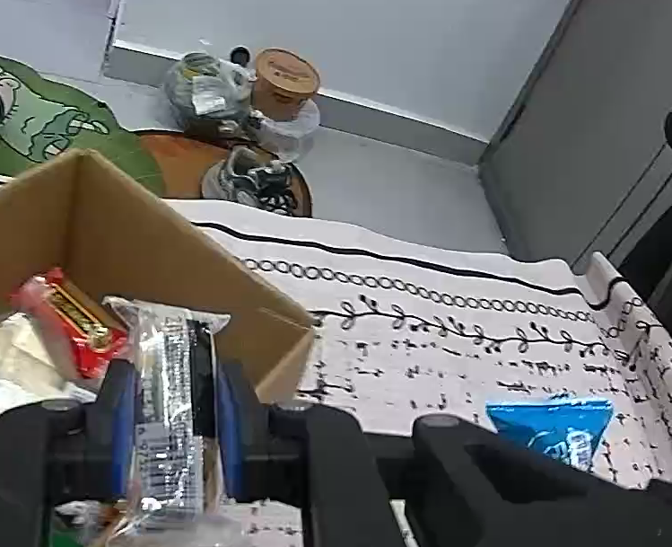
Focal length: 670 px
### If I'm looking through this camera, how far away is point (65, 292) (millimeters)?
337

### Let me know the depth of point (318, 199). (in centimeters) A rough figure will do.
131

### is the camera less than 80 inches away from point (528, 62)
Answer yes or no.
Yes.

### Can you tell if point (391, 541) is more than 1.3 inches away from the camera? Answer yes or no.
Yes.

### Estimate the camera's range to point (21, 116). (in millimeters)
1107

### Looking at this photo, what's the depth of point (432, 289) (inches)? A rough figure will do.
19

